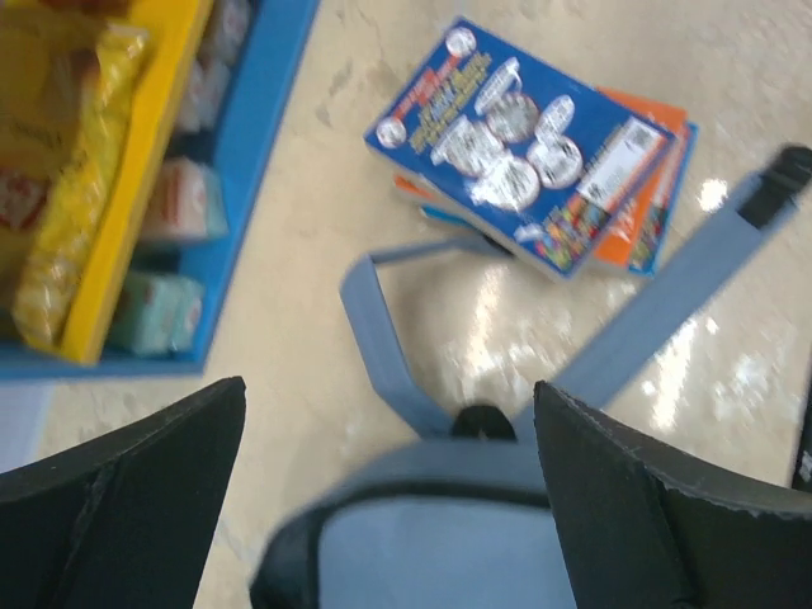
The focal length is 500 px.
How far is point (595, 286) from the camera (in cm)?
41.6
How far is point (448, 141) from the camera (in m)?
0.38
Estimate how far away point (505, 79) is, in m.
0.38
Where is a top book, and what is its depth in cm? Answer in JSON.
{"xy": [530, 155], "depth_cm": 36.6}
